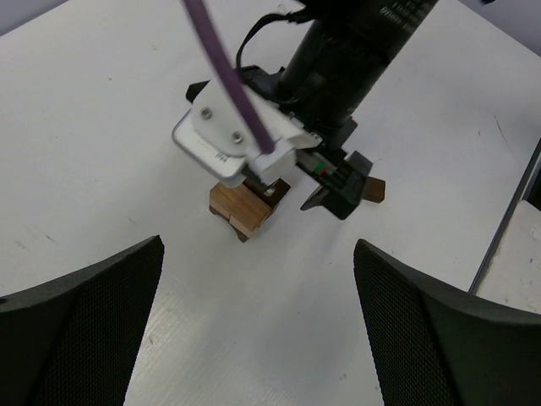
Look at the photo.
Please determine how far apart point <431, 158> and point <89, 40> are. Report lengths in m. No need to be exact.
0.53 metres
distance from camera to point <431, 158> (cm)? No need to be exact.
50 centimetres
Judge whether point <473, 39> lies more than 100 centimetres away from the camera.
no
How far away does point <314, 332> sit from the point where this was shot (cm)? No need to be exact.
38 centimetres
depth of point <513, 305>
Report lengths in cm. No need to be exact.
43 centimetres
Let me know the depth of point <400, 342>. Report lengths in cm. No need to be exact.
9 centimetres
